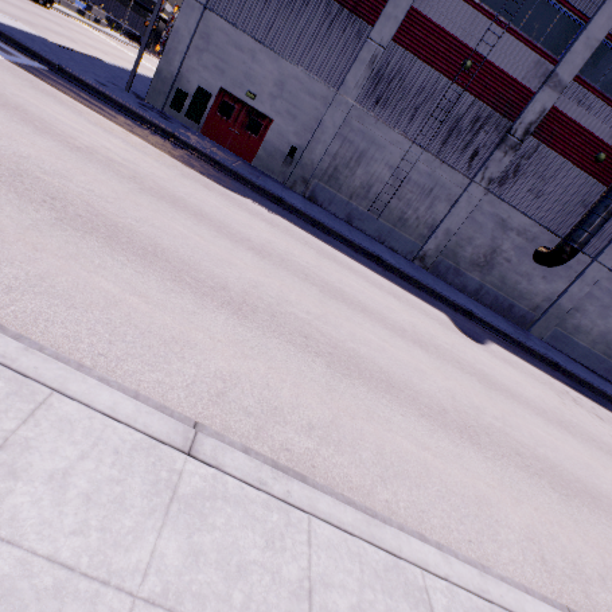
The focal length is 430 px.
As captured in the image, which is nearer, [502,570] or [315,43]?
[502,570]

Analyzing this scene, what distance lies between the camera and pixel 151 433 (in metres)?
3.61

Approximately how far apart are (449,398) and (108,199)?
27.0 feet

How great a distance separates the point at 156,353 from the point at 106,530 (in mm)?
2566

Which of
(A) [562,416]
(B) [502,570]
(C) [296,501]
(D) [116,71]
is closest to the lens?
(C) [296,501]

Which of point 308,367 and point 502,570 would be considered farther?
point 308,367

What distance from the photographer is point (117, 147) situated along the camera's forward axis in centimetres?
1194

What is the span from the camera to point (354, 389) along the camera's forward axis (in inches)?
288

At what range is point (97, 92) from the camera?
16.6 meters

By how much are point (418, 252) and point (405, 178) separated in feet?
13.1

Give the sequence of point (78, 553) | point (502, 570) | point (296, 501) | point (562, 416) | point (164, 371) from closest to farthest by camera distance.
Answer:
point (78, 553), point (296, 501), point (164, 371), point (502, 570), point (562, 416)

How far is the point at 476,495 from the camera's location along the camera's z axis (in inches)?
259

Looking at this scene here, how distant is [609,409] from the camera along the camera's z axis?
1986 centimetres

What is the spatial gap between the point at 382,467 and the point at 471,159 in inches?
795

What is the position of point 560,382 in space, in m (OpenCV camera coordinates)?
(10.48, 3.22, 18.77)

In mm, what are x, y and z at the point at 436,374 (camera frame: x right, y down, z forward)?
(3049, 1639, 10459)

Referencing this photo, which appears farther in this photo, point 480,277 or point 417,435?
point 480,277

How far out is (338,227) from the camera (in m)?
19.8

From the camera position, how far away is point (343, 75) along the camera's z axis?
20743 millimetres

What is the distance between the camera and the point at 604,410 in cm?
1884

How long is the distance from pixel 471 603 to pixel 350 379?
3.78m

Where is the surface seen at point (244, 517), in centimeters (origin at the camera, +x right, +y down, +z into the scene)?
(-52, 174, 348)

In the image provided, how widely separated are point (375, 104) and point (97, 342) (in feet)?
66.2
